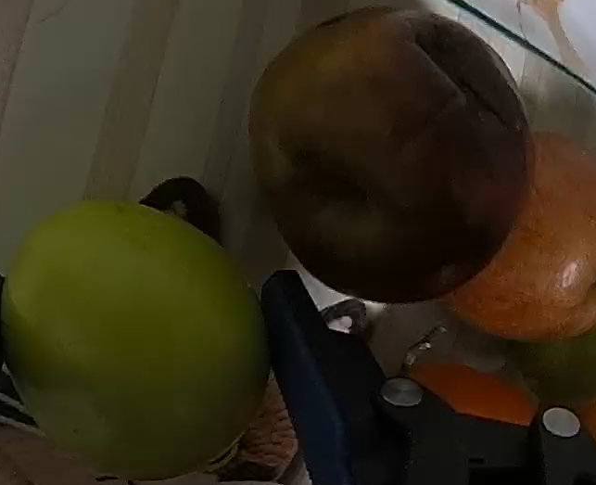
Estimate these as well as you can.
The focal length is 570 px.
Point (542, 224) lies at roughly 13.5 cm from the camera.
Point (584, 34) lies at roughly 19.2 cm from the camera.
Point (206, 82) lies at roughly 13.3 cm from the camera.
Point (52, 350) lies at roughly 9.4 cm from the camera.
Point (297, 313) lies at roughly 10.8 cm from the camera.
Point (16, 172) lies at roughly 11.6 cm from the camera.
